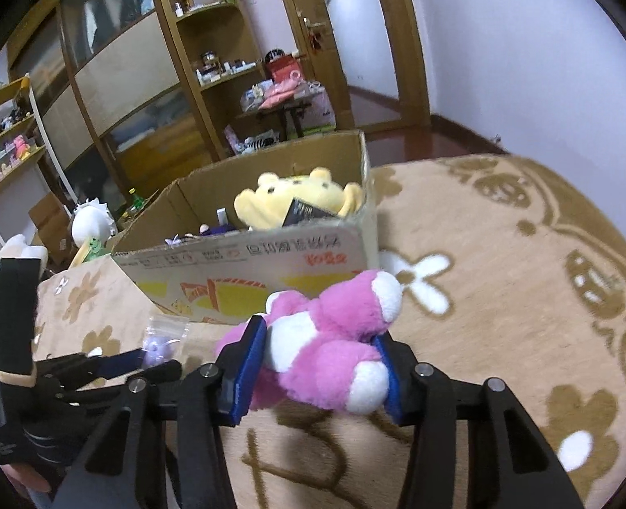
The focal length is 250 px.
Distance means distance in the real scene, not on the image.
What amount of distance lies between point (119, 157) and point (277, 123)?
102.3 cm

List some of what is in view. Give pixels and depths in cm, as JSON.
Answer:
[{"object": "pink plush", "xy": [330, 346], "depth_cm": 9.1}]

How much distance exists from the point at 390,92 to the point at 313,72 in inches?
24.25

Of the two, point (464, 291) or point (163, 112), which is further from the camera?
point (163, 112)

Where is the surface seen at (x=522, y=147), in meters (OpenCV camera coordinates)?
(1.094, -0.566, 0.899)

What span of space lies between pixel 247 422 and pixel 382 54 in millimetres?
2096

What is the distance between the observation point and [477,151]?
130.8 cm

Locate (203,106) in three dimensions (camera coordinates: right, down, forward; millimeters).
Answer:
(-543, -729, 1015)

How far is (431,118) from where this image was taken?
1724 mm

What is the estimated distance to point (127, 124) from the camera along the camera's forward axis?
1049 mm

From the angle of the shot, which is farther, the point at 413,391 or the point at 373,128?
the point at 373,128

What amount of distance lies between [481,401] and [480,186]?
316 millimetres

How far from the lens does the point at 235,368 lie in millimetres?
78

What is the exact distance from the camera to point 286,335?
4.07 inches

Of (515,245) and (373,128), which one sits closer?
(515,245)

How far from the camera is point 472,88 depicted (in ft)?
3.544

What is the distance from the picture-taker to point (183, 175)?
51.51 inches

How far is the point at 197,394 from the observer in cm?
6.3
